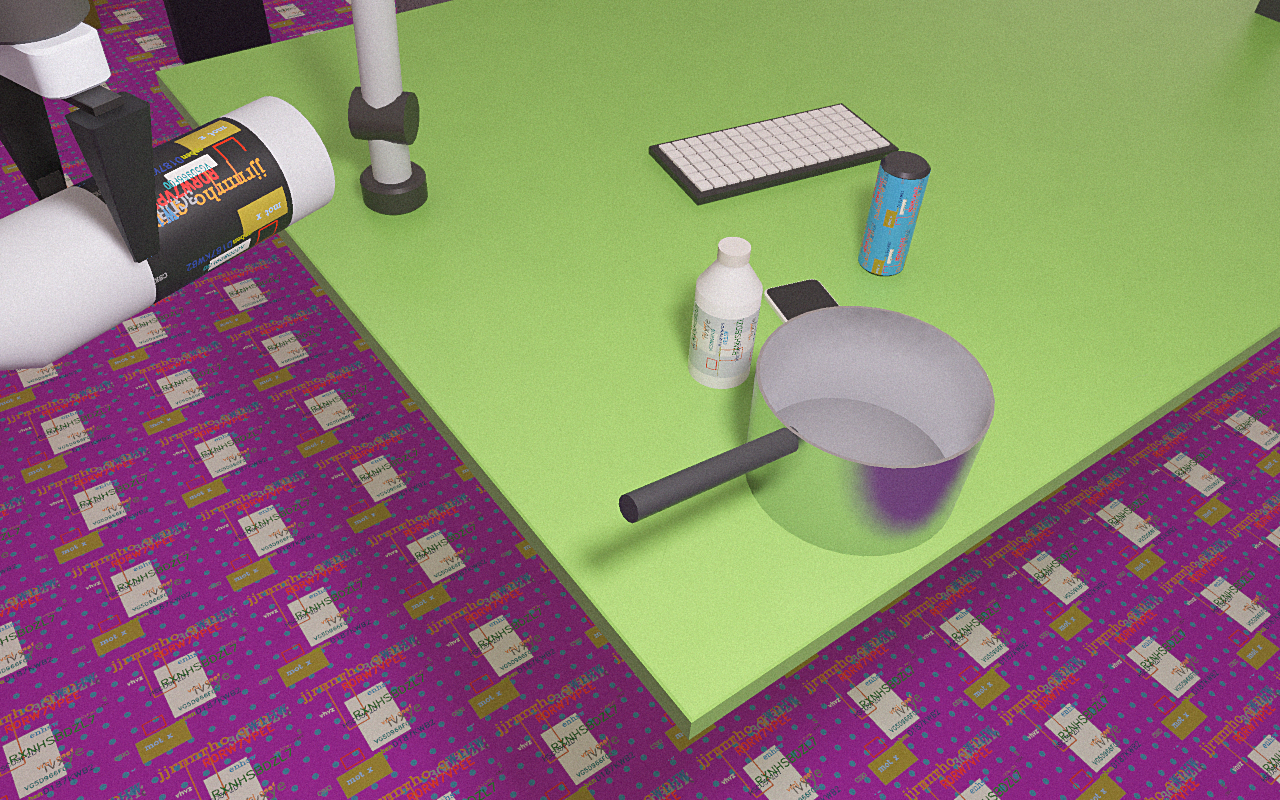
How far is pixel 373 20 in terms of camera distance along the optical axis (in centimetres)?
107.6

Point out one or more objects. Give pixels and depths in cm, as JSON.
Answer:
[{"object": "keyboard", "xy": [770, 153], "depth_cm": 132.3}, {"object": "bottle", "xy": [725, 317], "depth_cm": 96.5}]

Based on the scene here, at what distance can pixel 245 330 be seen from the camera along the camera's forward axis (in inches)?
93.37

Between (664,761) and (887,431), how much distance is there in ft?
2.938

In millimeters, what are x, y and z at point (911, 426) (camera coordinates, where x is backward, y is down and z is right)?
(-997, 25, 261)

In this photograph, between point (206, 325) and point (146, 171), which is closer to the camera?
point (146, 171)

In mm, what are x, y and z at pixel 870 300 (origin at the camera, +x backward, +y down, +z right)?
(-1141, -109, 253)

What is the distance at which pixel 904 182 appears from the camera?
3.557 ft

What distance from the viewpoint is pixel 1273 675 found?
72.29 inches

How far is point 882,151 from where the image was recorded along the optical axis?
1346 millimetres

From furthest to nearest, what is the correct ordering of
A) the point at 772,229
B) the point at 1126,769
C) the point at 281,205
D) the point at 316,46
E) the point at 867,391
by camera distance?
the point at 1126,769 > the point at 316,46 > the point at 772,229 > the point at 867,391 > the point at 281,205

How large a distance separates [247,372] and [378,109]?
4.261ft

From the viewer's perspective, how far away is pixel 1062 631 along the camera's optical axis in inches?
74.12

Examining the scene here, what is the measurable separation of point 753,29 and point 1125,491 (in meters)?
1.237

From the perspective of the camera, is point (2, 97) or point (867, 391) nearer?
point (2, 97)

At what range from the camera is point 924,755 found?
169.6cm

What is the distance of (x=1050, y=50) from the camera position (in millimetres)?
1616

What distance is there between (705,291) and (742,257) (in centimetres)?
4.9
